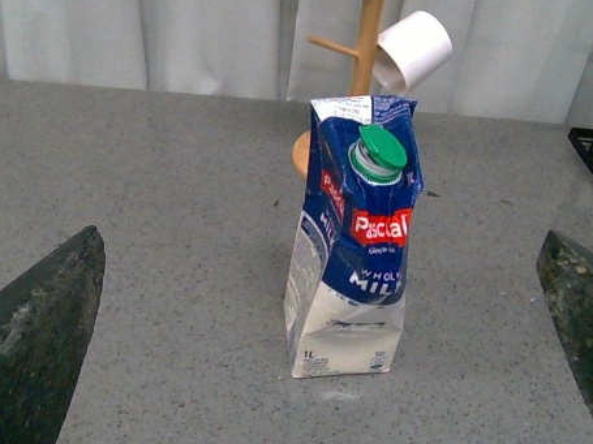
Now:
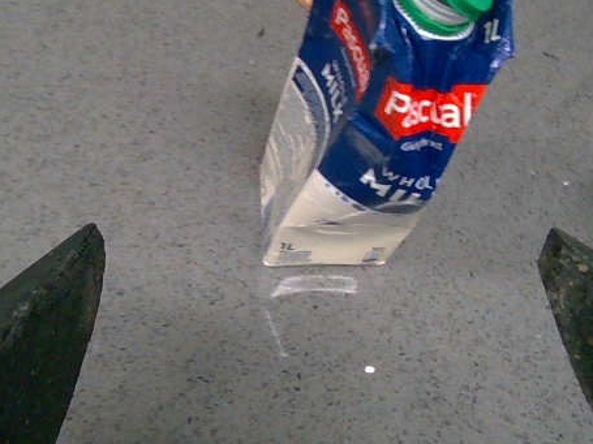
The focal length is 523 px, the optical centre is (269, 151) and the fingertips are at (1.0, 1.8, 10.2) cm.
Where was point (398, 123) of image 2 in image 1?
[364, 236]
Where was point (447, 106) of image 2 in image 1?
[393, 224]
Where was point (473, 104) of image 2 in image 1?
[407, 221]
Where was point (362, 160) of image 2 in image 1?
[348, 266]
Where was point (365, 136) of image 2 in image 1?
[347, 248]
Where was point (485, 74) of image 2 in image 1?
[409, 202]
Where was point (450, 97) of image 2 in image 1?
[394, 218]
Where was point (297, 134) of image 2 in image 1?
[308, 266]
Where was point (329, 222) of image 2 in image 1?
[335, 322]
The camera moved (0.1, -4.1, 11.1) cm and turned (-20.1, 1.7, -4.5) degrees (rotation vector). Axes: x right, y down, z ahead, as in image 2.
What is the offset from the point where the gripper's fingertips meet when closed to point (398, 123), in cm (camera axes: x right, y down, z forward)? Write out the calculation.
Match in image 1: (364, 236)
Lens distortion: small
Corrected for the turn = (364, 236) rotated by (20.1, -1.7, 4.5) degrees = (348, 57)
Shift in y = 57 - 123 = -66 px
Pixels from centre = 57 - 151 = -94 px
Depth = (focal length * move down - pixels from centre * move ahead) / shift = (523 * (-4.1) - (-94) * 11.1) / (-66) = (-2144.3 - (-1043.4)) / (-66) = -1100.9 / (-66) = 16.7 cm
Right of the camera = (x - centre x) * depth / focal length = (398 - 269) * 16.7 / 523 = 4.1 cm
Down from the camera = (y - centre y) * depth / focal length = (123 - 151) * 16.7 / 523 = -0.9 cm
From the fingertips = (right, down, depth) - fingertips = (4.1, -0.9, 16.7) - (1.0, 1.8, 10.2) = (3.1, -2.7, 6.5) cm
Between the fingers? no
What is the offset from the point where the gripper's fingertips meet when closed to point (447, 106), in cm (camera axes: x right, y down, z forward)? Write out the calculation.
Match in image 1: (393, 224)
Lens distortion: small
Corrected for the turn = (393, 224) rotated by (20.1, -1.7, 4.5) degrees = (379, 48)
Shift in x = 379 - 447 = -68 px
Pixels from centre = 379 - 269 = 110 px
Depth = (focal length * move right - pixels from centre * move ahead) / shift = (523 * 0.1 - 110 * 11.1) / (-68) = (52.3 - 1221) / (-68) = -1168.7 / (-68) = 17.2 cm
Right of the camera = (x - centre x) * depth / focal length = (447 - 269) * 17.2 / 523 = 5.9 cm
Down from the camera = (y - centre y) * depth / focal length = (106 - 151) * 17.2 / 523 = -1.5 cm
From the fingertips = (right, down, depth) - fingertips = (5.9, -1.5, 17.2) - (1.0, 1.8, 10.2) = (4.9, -3.3, 7.0) cm
Between the fingers? no
